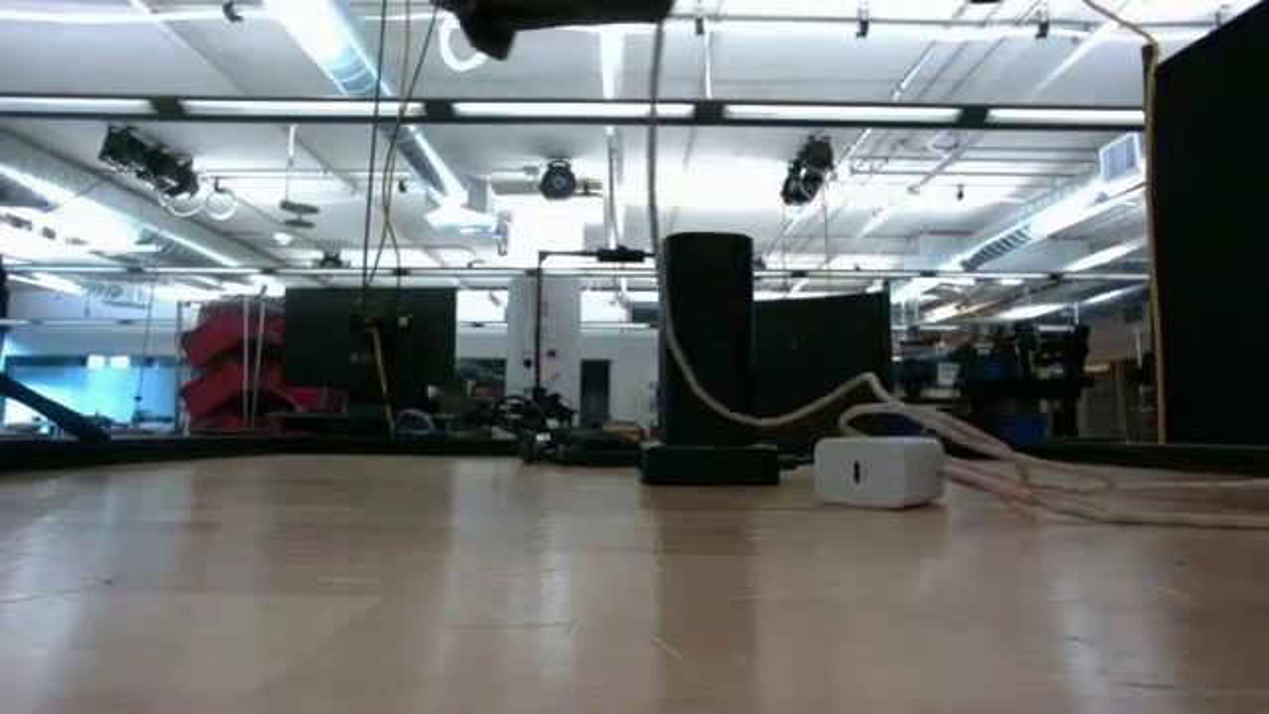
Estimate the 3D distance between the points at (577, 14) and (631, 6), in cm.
2.5
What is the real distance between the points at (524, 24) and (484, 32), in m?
0.045
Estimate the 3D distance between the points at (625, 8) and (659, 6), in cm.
1.5
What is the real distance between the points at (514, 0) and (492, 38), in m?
0.074
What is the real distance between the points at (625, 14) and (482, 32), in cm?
8.8
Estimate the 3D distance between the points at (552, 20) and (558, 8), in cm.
1.7
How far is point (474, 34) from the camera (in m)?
0.323
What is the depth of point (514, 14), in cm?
27.9
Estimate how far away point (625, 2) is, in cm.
26.8
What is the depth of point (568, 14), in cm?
27.8
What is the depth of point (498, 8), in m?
0.279
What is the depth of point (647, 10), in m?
0.272
